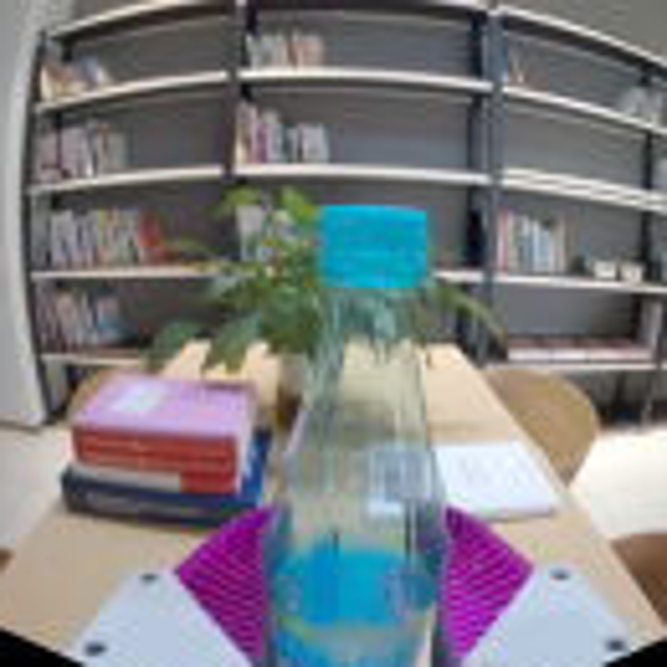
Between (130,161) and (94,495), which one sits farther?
(130,161)

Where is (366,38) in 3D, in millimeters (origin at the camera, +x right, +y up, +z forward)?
(146, 1377, 1763)

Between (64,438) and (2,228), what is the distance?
3.567ft

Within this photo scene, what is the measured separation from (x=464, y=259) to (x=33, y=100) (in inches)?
90.15

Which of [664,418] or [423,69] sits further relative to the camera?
[664,418]

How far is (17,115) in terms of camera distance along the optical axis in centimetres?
152.2

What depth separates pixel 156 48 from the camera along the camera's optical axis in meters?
1.742

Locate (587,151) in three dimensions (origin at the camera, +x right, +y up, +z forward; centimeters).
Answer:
(129.3, 93.0, 188.5)

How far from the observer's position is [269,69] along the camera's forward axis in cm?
154.7

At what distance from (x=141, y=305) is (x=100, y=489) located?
186.0 centimetres

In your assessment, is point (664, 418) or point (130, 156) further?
point (664, 418)

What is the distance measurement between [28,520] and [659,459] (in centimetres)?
284.1

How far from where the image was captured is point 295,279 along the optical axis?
58.3 centimetres

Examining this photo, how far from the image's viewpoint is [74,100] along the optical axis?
157.3cm

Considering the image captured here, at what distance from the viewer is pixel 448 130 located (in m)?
1.898

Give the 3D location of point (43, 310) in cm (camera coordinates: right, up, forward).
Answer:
(-151.4, 11.4, 197.9)

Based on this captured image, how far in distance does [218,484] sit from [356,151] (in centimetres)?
179.5

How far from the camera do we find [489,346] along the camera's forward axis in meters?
2.062

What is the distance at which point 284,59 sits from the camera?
5.447 feet

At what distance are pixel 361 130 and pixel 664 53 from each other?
78.77 inches

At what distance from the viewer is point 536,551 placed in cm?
41.1
